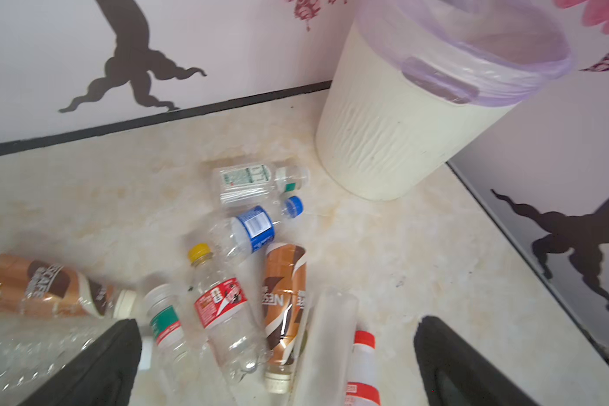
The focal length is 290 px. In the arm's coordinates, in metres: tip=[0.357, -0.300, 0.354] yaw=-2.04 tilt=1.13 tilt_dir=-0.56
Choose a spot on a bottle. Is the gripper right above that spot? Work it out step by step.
Bottle: pixel (234, 333)
Going straight down, the gripper lands at: (218, 393)
Gap right in the picture ≈ 0.010 m
Gap up in the picture ≈ 0.050 m
Picture right, in the arm's axes = (cos(yaw), sin(yaw)) = (cos(-2.04), sin(-2.04)) = (-0.452, -0.892)
Picture up, in the arm's axes = (-sin(yaw), cos(yaw)) = (0.892, -0.452)
Move = gap right × picture right + gap up × picture up = 0.010 × (-0.452, -0.892) + 0.050 × (0.892, -0.452) = (0.040, -0.032) m
Goal = tip + move = (0.357, -0.300) + (0.040, -0.032) = (0.397, -0.332) m
Distance to move = √(0.040² + (-0.032)²) = 0.051 m
Lined up (within 0.02 m)? 0.051 ≥ 0.02, so no
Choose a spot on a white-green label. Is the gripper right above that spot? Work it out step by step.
White-green label: pixel (255, 174)
Going straight down, the gripper lands at: (218, 393)
Gap right in the picture ≈ 0.025 m
Gap up in the picture ≈ 0.258 m
Picture right, in the arm's axes = (cos(yaw), sin(yaw)) = (cos(-2.04), sin(-2.04)) = (-0.452, -0.892)
Picture up, in the arm's axes = (-sin(yaw), cos(yaw)) = (0.892, -0.452)
Move = gap right × picture right + gap up × picture up = 0.025 × (-0.452, -0.892) + 0.258 × (0.892, -0.452) = (0.219, -0.139) m
Goal = tip + move = (0.357, -0.300) + (0.219, -0.139) = (0.576, -0.439) m
Distance to move = √(0.219² + (-0.139)²) = 0.259 m
Lined up (within 0.02 m)? 0.259 ≥ 0.02, so no
